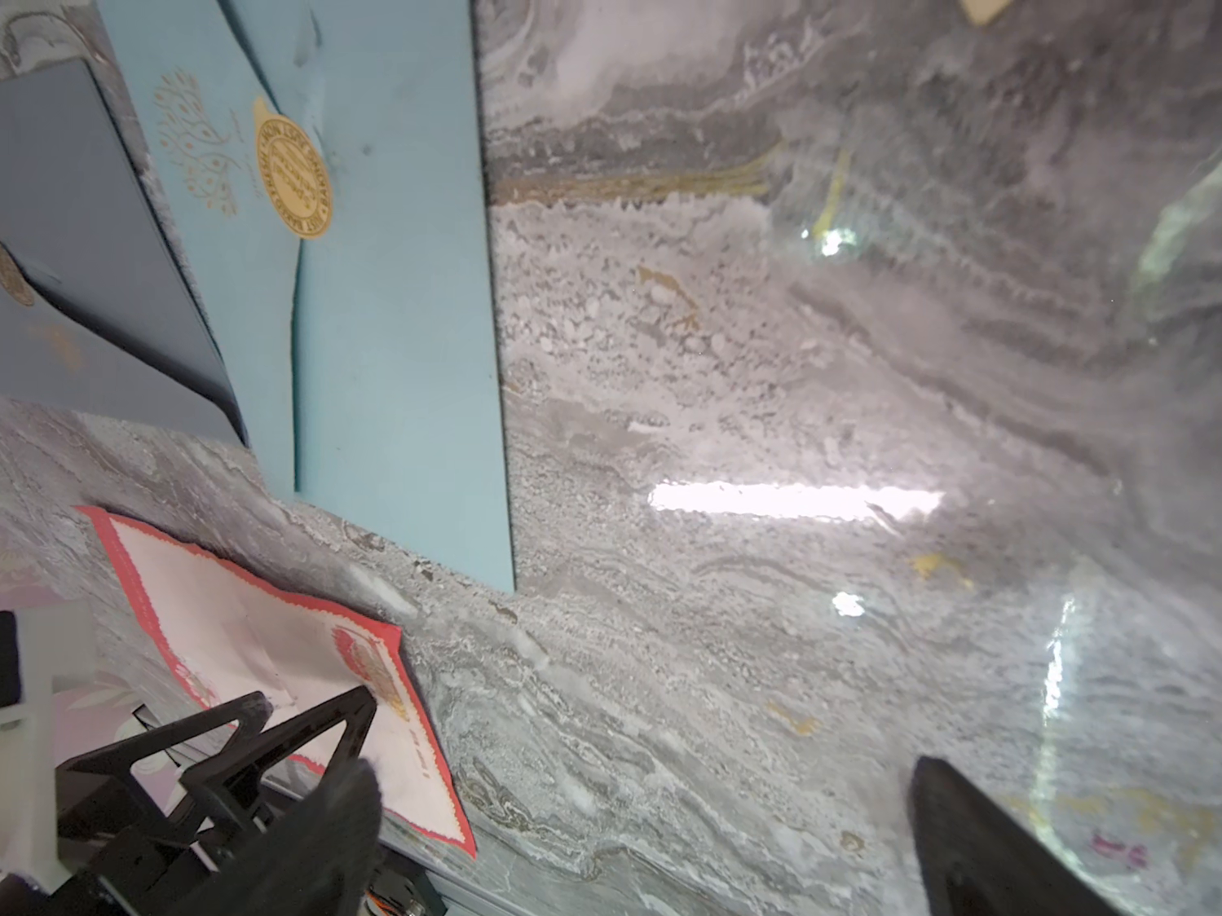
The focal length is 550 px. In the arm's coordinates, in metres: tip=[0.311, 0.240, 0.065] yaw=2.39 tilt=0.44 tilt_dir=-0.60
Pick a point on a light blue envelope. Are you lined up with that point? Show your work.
Light blue envelope: at (388, 357)
Where the gripper would land: (734, 588)
Error right in the picture: about -0.103 m
Error up in the picture: about 0.042 m
Picture right, in the arm's axes = (cos(yaw), sin(yaw)) = (cos(2.39), sin(2.39)) = (-0.731, 0.683)
Picture up, in the arm's axes = (-sin(yaw), cos(yaw)) = (-0.683, -0.731)
Move = error right * picture right + error up * picture up = -0.103 * (-0.731, 0.683) + 0.042 * (-0.683, -0.731) = (0.047, -0.101) m
Goal = tip + move = (0.311, 0.240) + (0.047, -0.101) = (0.358, 0.139) m
Length of the move = sqrt(0.047^2 + (-0.101)^2) = 0.111 m
Lined up (within 0.02 m)? 0.111 >= 0.02, so no
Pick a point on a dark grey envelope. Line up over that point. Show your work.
Dark grey envelope: at (50, 253)
Where the gripper would land: (734, 588)
Error right in the picture: about -0.261 m
Error up in the picture: about 0.058 m
Picture right, in the arm's axes = (cos(yaw), sin(yaw)) = (cos(2.39), sin(2.39)) = (-0.731, 0.683)
Picture up, in the arm's axes = (-sin(yaw), cos(yaw)) = (-0.683, -0.731)
Move = error right * picture right + error up * picture up = -0.261 * (-0.731, 0.683) + 0.058 * (-0.683, -0.731) = (0.151, -0.221) m
Goal = tip + move = (0.311, 0.240) + (0.151, -0.221) = (0.462, 0.019) m
Length of the move = sqrt(0.151^2 + (-0.221)^2) = 0.268 m
Lined up already (within 0.02 m)? 0.268 >= 0.02, so no
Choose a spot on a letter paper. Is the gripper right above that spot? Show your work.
Letter paper: at (252, 623)
Where the gripper would land: (734, 588)
Error right in the picture: about -0.257 m
Error up in the picture: about -0.119 m
Picture right, in the arm's axes = (cos(yaw), sin(yaw)) = (cos(2.39), sin(2.39)) = (-0.731, 0.683)
Picture up, in the arm's axes = (-sin(yaw), cos(yaw)) = (-0.683, -0.731)
Move = error right * picture right + error up * picture up = -0.257 * (-0.731, 0.683) + (-0.119) * (-0.683, -0.731) = (0.269, -0.089) m
Goal = tip + move = (0.311, 0.240) + (0.269, -0.089) = (0.580, 0.151) m
Length of the move = sqrt(0.269^2 + (-0.089)^2) = 0.283 m
Lined up (within 0.02 m)? 0.283 >= 0.02, so no
